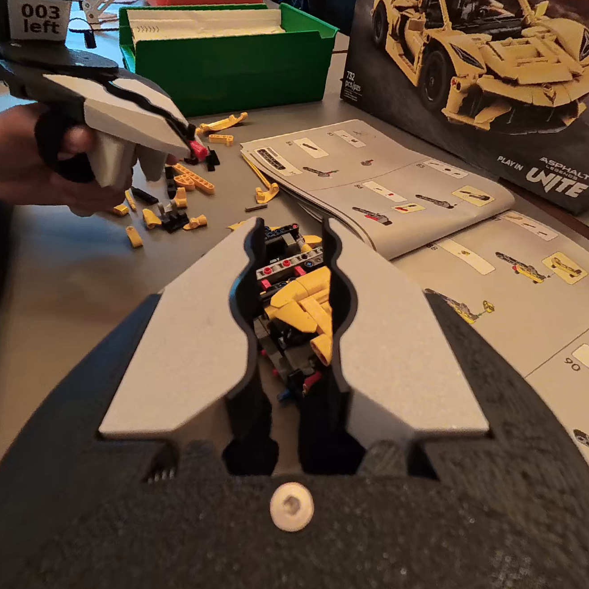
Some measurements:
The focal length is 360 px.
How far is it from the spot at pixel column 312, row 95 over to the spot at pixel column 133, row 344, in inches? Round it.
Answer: About 23 inches.
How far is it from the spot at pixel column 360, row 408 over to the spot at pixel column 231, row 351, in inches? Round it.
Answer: About 1 inch.
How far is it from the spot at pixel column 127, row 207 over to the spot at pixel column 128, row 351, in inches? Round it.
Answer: About 13 inches.
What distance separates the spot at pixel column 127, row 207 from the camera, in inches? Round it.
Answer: About 14 inches.
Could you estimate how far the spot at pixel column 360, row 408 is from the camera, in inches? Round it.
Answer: About 3 inches.
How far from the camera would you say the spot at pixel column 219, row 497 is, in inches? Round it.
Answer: About 2 inches.
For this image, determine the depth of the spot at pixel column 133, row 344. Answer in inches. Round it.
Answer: About 3 inches.
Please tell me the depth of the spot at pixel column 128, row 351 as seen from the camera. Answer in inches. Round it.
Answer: About 3 inches.
